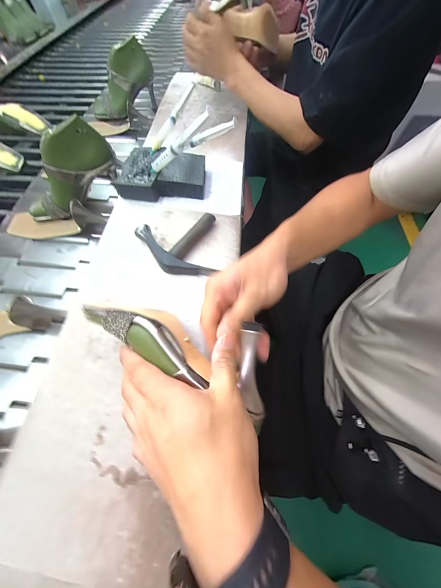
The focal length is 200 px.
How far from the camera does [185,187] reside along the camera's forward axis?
381mm

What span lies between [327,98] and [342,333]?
0.48 metres

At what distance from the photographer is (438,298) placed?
0.18 meters

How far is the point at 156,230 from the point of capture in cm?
37.0

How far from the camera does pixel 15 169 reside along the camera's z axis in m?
0.54

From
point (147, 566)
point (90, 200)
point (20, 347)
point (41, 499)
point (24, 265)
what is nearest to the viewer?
point (147, 566)

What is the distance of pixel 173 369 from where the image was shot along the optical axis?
18.9 centimetres

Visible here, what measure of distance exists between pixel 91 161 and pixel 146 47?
4.796ft

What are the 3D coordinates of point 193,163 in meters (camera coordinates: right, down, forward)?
(-0.054, -0.263, 0.402)

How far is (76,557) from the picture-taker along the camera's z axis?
0.19 metres

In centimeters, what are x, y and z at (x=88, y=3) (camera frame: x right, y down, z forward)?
(-95.4, -209.4, 143.6)

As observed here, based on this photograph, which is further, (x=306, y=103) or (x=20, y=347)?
(x=306, y=103)

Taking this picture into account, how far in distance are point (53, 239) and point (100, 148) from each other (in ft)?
0.70

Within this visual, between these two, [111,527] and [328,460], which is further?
[328,460]

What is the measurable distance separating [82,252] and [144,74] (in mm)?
642

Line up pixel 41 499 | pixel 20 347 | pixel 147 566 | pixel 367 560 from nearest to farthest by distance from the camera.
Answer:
pixel 147 566, pixel 41 499, pixel 20 347, pixel 367 560

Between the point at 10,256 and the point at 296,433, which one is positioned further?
the point at 10,256

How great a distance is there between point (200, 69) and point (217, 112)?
91mm

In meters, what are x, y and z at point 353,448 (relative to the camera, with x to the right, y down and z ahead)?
(0.190, 0.222, 0.285)

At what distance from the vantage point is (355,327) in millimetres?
294

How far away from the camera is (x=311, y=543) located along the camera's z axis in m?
0.71

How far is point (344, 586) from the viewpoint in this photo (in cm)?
62.6

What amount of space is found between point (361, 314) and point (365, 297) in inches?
1.65
